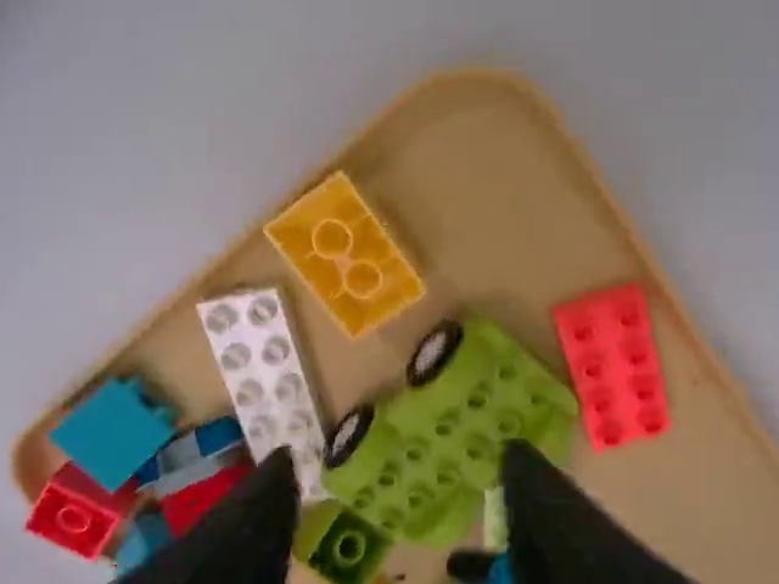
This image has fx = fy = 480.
| required vertical end effector shift to the yellow block located at [346, 256], wrist frame | up 0.014 meters |
| the yellow block located at [346, 256] lateral position vs fingertips | left 0.019 meters |
| remaining stroke from the gripper tips to the yellow block located at [346, 256] | 0.080 meters |
| side shift to align with the white block located at [263, 378] | left 0.055 meters |
| fingers to the white block located at [263, 378] forward along the gripper's axis | 0.087 meters |
